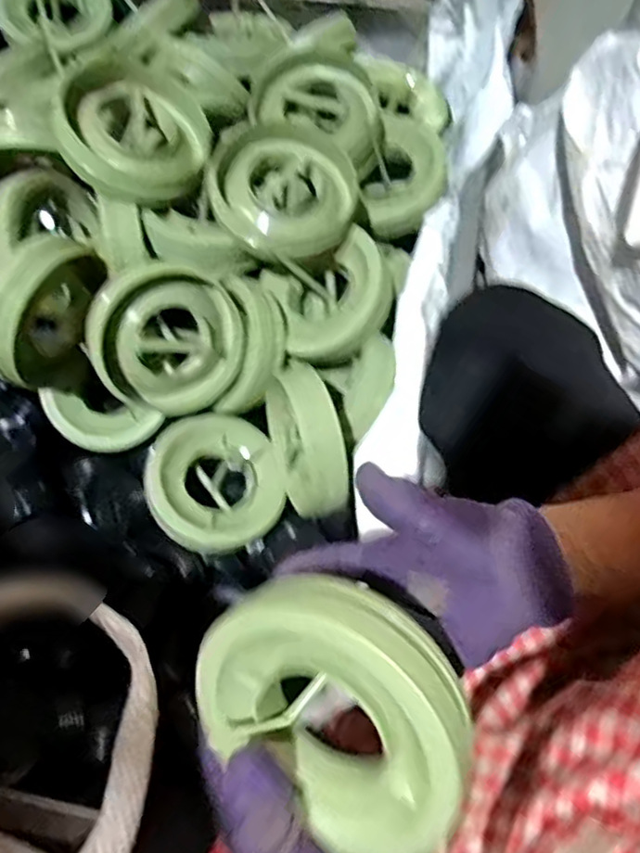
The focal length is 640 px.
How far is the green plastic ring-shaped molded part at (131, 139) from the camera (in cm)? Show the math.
Edges: (52, 131), (212, 131)
True size ≈ 14.4 cm
Apparent size = 212 - 52 = 160 px
Depth = focal length · true size / apparent size = 640 · 14.4 / 160 = 57.6 cm
